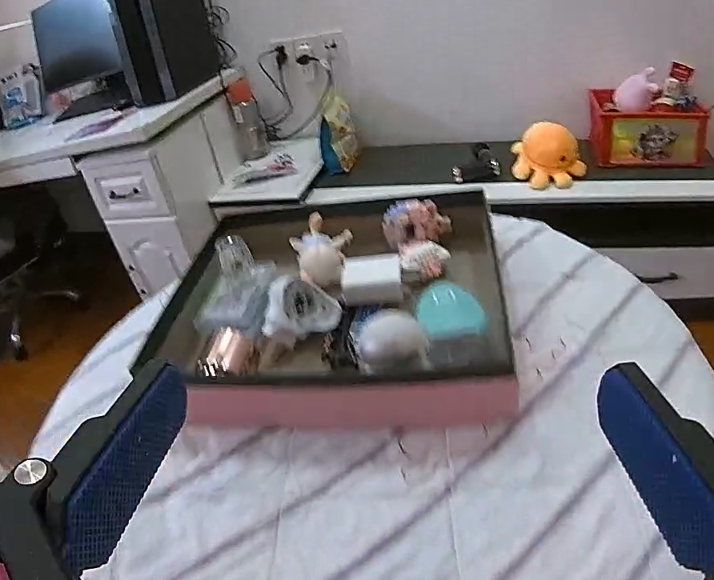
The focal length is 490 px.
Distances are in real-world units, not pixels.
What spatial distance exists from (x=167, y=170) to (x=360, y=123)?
25.19 inches

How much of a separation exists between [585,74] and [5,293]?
227.3 cm

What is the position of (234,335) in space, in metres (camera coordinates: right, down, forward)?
(-0.096, 0.037, 0.380)

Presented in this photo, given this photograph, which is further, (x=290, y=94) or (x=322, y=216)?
(x=290, y=94)

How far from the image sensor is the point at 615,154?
1.158 metres

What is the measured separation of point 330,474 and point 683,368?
0.267 m

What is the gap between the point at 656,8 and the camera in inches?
41.07

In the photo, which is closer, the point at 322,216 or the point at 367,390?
the point at 367,390

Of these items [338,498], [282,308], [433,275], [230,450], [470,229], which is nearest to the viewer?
[338,498]

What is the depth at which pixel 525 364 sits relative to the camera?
0.356 meters

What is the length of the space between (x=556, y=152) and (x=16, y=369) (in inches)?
79.56

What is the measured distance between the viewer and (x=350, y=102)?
148.4 cm

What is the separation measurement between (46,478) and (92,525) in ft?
0.036

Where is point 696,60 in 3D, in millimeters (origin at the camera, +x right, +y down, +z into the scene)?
(1009, -654, 1091)

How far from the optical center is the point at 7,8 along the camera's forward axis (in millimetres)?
1548

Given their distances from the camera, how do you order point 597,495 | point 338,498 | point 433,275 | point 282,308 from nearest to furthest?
point 597,495, point 338,498, point 282,308, point 433,275

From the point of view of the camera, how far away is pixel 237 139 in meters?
1.508

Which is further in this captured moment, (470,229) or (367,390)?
(470,229)

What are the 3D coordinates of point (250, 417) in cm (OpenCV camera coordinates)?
(-7.8, 9.4, 35.0)

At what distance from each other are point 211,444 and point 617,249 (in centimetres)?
111.9

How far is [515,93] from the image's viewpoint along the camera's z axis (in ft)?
4.362

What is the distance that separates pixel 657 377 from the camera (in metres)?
0.311

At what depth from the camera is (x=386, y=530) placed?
0.278 metres
